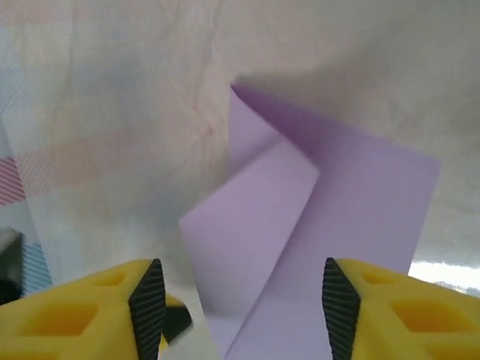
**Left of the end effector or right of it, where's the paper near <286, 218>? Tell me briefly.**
From what I can see, right.

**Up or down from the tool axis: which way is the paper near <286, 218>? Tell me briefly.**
It's down in the gripper's frame.

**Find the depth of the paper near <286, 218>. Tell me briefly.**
That's 0.179 m.

